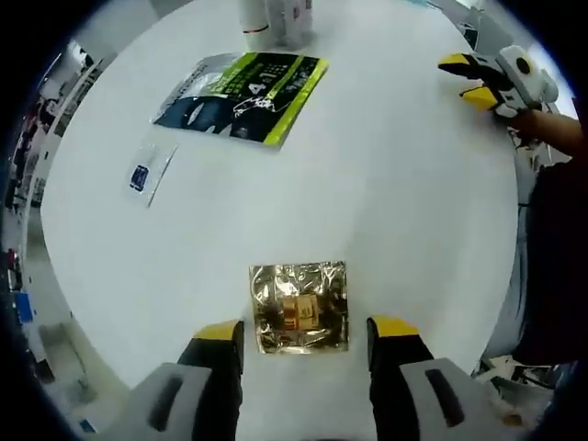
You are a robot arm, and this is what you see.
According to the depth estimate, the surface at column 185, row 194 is 0.124 m from the camera.
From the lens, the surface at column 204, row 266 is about 0.119 m away.
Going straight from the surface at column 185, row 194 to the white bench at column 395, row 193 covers 0.151 m.
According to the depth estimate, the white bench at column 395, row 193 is 0.122 m from the camera.
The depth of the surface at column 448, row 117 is 0.129 m.
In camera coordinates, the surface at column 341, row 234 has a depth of 0.120 m.
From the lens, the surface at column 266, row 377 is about 0.111 m away.
